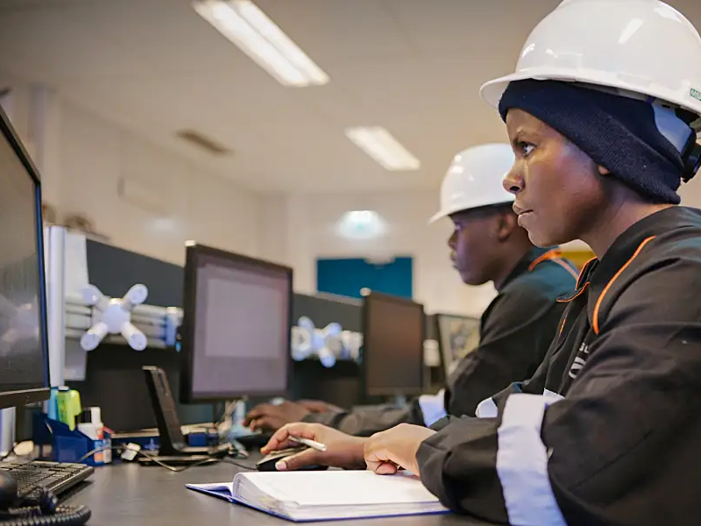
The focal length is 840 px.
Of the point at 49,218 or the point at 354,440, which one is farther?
the point at 49,218

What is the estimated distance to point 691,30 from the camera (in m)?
1.10

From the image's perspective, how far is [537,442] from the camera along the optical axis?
83 cm

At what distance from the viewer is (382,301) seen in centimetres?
327

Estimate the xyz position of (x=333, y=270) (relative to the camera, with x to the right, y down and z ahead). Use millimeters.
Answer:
(-178, 78, 8746)

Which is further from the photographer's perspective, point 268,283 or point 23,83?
point 23,83

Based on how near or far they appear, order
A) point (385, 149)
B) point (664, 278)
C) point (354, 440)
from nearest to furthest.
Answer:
point (664, 278)
point (354, 440)
point (385, 149)

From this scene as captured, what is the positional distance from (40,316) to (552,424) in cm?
92

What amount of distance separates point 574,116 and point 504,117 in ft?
0.47

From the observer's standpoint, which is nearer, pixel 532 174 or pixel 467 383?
pixel 532 174

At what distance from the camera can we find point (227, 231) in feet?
26.5

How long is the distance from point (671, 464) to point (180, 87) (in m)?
4.94

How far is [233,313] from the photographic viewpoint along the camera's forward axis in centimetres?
211

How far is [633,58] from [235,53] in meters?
3.94

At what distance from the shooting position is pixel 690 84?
107 cm

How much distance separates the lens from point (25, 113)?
210 inches

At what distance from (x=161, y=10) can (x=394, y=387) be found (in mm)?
2220

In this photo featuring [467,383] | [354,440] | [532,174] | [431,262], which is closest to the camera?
[532,174]

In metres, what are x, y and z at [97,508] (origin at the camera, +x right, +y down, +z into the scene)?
(-0.31, 0.30, 1.04)

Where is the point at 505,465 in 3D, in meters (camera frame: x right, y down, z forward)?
(0.16, 0.20, 0.85)

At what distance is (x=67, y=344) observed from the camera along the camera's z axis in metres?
1.82

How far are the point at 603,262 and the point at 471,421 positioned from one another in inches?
10.2

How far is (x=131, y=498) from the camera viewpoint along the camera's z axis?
1.13 meters
